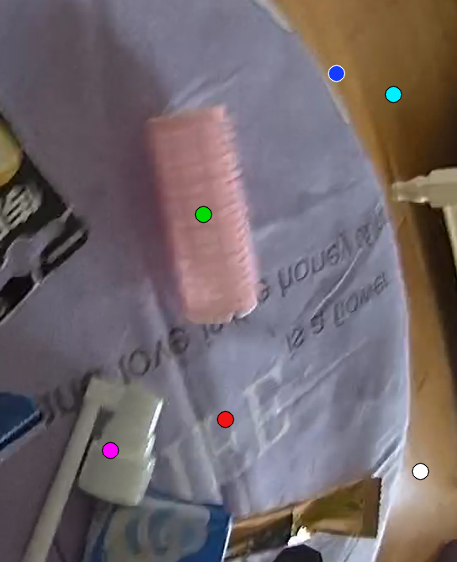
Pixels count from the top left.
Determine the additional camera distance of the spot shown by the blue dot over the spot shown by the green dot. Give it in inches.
Around 42 inches.
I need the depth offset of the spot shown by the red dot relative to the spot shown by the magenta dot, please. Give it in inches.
Around 2 inches.
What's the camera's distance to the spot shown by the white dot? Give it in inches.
Around 73 inches.
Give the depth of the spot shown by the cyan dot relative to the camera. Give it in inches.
Around 58 inches.
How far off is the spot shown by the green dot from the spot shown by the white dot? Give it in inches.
Around 80 inches.
